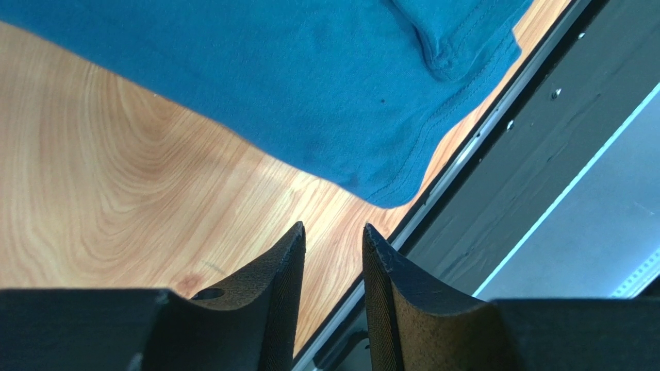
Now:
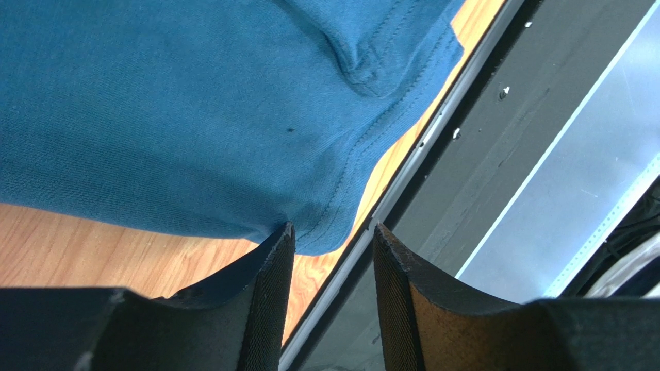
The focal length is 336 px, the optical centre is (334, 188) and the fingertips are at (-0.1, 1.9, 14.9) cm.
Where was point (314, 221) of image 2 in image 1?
[392, 175]
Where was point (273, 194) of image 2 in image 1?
[365, 148]
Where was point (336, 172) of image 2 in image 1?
[411, 139]
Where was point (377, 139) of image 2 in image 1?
[445, 117]
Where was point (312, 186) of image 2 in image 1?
[393, 147]
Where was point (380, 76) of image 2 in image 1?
[454, 64]
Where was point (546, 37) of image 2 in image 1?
[598, 48]
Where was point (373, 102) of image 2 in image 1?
[445, 86]
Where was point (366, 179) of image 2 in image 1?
[433, 149]
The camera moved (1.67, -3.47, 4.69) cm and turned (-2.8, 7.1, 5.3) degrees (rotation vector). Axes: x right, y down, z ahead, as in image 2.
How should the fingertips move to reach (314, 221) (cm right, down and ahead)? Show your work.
Match in image 1: (392, 175)
Lens distortion: small
With the camera's turn undone = (392, 175) rotated by (2.8, -7.1, -5.3) degrees = (348, 155)
Shift in y = 155 - 221 = -66 px
Pixels from centre = 155 - 188 = -33 px
Depth = (focal length · move down - pixels from centre · move ahead) / shift = (336 · (-3.47) - (-33) · 4.69) / (-66) = (-1165.92 - (-154.77)) / (-66) = -1011.15 / (-66) = 15.3 cm
Right of the camera = (x - centre x) · depth / focal length = (314 - 334) · 15.3 / 336 = -0.9 cm
Down from the camera = (y - centre y) · depth / focal length = (221 - 188) · 15.3 / 336 = 1.5 cm
From the fingertips = (right, down, depth) - fingertips = (-0.9, 1.5, 15.3) - (-0.1, 1.9, 14.9) = (-0.8, -0.4, 0.4) cm
Would closing now pinch that exact spot? maybe
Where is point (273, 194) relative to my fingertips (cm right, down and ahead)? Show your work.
Match in image 1: (365, 148)
Lens distortion: small
With the camera's turn undone = (365, 148) rotated by (2.8, -7.1, -5.3) degrees = (319, 131)
Shift in y = 131 - 194 = -63 px
Pixels from centre = 131 - 188 = -57 px
Depth = (focal length · move down - pixels from centre · move ahead) / shift = (336 · (-3.47) - (-57) · 4.69) / (-63) = (-1165.92 - (-267.33)) / (-63) = -898.59 / (-63) = 14.3 cm
Right of the camera = (x - centre x) · depth / focal length = (273 - 334) · 14.3 / 336 = -2.6 cm
Down from the camera = (y - centre y) · depth / focal length = (194 - 188) · 14.3 / 336 = 0.3 cm
From the fingertips = (right, down, depth) - fingertips = (-2.6, 0.3, 14.3) - (-0.1, 1.9, 14.9) = (-2.5, -1.6, -0.6) cm
Would closing now pinch that exact spot? maybe
